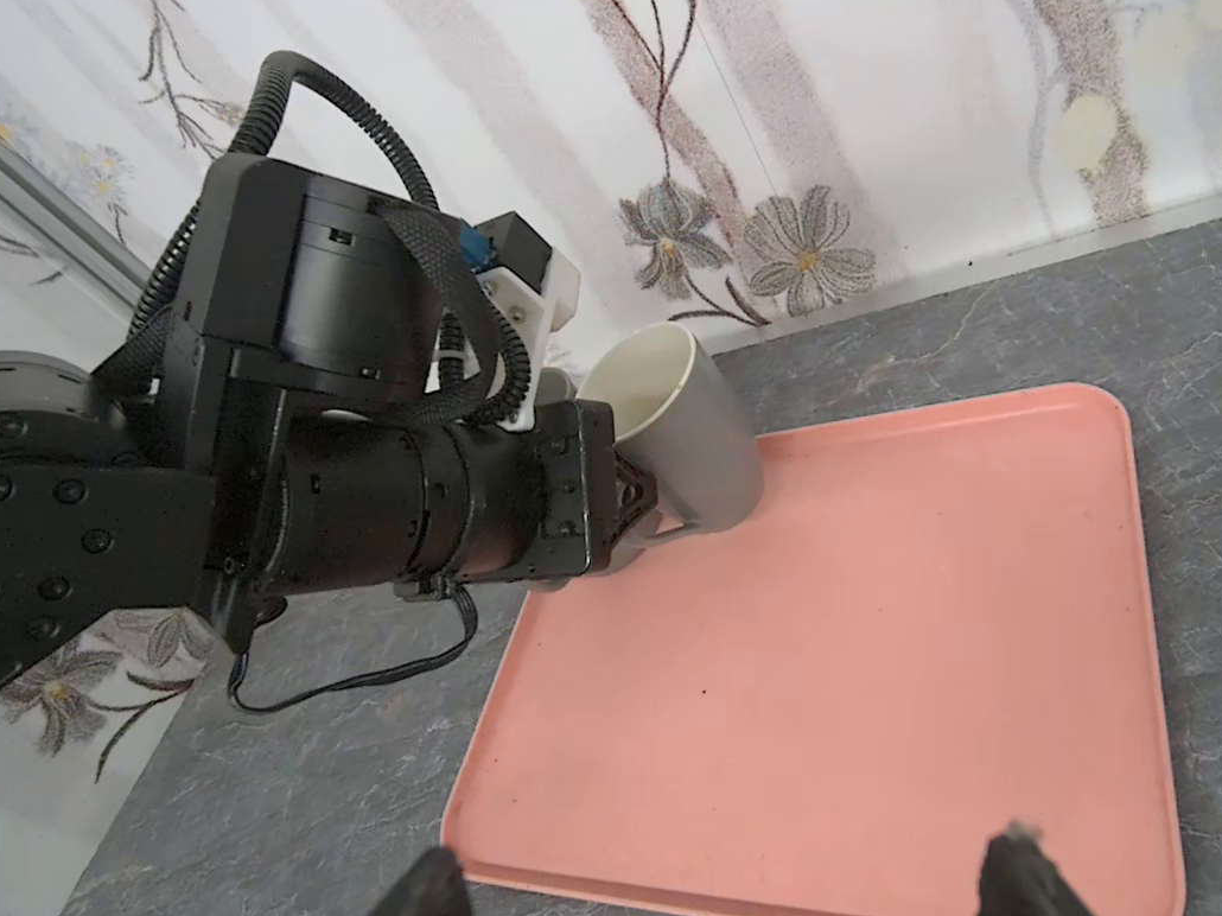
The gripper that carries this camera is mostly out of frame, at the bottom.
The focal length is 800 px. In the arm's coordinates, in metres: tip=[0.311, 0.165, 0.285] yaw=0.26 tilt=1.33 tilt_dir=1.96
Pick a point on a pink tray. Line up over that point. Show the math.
Pink tray: pixel (778, 716)
Spot straight below the gripper: below the picture
Gap right in the picture ≈ -0.105 m
Gap up in the picture ≈ 0.178 m
Picture right, in the arm's axes = (cos(yaw), sin(yaw)) = (cos(0.26), sin(0.26)) = (0.966, 0.257)
Picture up, in the arm's axes = (-sin(yaw), cos(yaw)) = (-0.257, 0.966)
Move = gap right × picture right + gap up × picture up = -0.105 × (0.966, 0.257) + 0.178 × (-0.257, 0.966) = (-0.147, 0.145) m
Target = tip + move = (0.311, 0.165) + (-0.147, 0.145) = (0.164, 0.310) m
Distance to move = √((-0.147)² + 0.145²) = 0.206 m
Lined up to begin with (within 0.02 m)? 0.206 ≥ 0.02, so no
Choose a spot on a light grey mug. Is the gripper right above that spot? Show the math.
Light grey mug: pixel (683, 424)
Spot straight below the gripper: below the picture
Gap right in the picture ≈ -0.100 m
Gap up in the picture ≈ 0.281 m
Picture right, in the arm's axes = (cos(yaw), sin(yaw)) = (cos(0.26), sin(0.26)) = (0.966, 0.257)
Picture up, in the arm's axes = (-sin(yaw), cos(yaw)) = (-0.257, 0.966)
Move = gap right × picture right + gap up × picture up = -0.100 × (0.966, 0.257) + 0.281 × (-0.257, 0.966) = (-0.169, 0.246) m
Target = tip + move = (0.311, 0.165) + (-0.169, 0.246) = (0.142, 0.411) m
Distance to move = √((-0.169)² + 0.246²) = 0.298 m
Lined up (within 0.02 m)? 0.298 ≥ 0.02, so no
